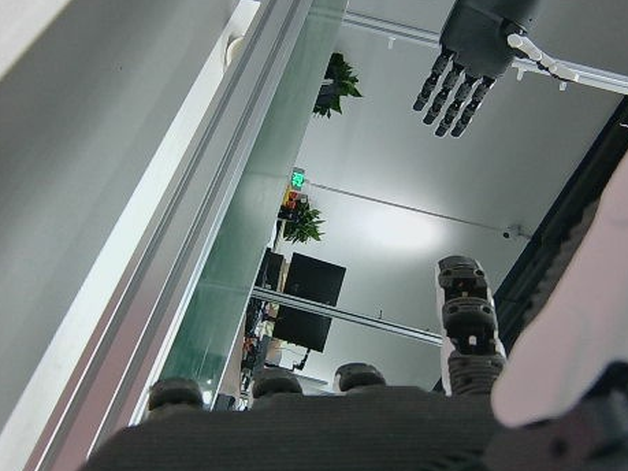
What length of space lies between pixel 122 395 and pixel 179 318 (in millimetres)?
68

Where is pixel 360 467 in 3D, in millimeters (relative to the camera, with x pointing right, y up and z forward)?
(7, -35, 96)

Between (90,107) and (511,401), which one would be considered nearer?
(511,401)

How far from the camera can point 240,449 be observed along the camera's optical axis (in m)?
0.10

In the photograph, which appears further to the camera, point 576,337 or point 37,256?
point 37,256

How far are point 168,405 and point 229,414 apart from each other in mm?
86

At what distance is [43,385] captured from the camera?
2.525 feet

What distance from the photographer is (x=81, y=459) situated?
1.121 feet

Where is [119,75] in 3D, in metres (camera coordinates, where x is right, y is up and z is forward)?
(-0.236, 0.194, 0.771)

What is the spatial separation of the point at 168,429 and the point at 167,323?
309 millimetres

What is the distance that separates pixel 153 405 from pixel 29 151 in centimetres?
48.3

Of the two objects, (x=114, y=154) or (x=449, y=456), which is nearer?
(x=449, y=456)

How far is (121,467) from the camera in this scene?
0.326 feet

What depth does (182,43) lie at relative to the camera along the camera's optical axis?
3.225 ft

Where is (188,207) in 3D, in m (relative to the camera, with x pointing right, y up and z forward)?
(-0.092, 0.020, 0.464)

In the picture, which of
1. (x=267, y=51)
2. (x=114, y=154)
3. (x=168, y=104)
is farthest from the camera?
(x=168, y=104)

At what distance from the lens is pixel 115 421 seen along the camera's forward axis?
1.186 feet

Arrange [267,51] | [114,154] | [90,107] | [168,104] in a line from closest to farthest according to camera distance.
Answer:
[267,51] → [90,107] → [114,154] → [168,104]

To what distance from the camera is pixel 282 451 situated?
10.0 centimetres

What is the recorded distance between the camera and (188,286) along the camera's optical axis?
42.8 cm

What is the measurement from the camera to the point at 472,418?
0.11m

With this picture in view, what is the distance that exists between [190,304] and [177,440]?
348mm

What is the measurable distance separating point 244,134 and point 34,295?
1.070 feet
